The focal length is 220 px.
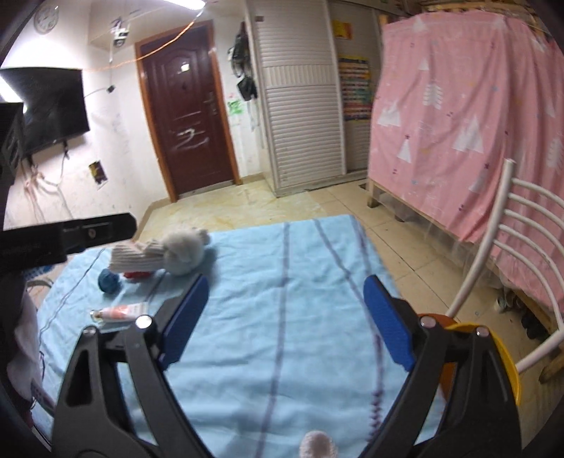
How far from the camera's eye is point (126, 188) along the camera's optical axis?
69.23 inches

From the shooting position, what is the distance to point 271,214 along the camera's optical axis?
1.869 m

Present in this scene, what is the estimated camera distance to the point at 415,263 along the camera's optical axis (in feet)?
3.793

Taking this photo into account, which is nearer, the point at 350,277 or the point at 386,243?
the point at 350,277

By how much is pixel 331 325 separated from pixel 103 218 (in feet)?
0.647

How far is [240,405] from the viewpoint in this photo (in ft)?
0.384

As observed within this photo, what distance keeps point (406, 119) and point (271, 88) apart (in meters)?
1.118

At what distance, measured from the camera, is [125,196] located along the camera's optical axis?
173.7 cm

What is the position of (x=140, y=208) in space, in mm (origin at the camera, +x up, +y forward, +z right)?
(153, 2036, -1621)

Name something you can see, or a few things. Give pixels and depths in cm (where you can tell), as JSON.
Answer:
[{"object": "yellow bin", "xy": [504, 356]}, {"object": "small tube", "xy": [120, 313], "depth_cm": 18.5}, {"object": "blue-covered bench", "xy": [282, 352], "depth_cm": 15.8}, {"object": "blue wad", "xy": [108, 280], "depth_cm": 22.1}, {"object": "cream knitted hat", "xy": [166, 255], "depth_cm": 22.9}, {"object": "red wrapper", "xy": [136, 275], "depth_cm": 24.7}]

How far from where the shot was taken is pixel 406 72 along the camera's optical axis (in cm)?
100.5

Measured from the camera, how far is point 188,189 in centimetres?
245.9

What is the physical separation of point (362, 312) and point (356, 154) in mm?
2258

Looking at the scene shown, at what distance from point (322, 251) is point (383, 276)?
8.0 centimetres

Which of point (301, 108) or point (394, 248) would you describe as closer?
point (394, 248)

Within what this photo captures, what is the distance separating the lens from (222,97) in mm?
2022

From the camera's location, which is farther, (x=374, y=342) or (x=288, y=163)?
(x=288, y=163)

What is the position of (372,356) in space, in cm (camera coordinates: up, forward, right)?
(-10.9, 14.2, 7.1)
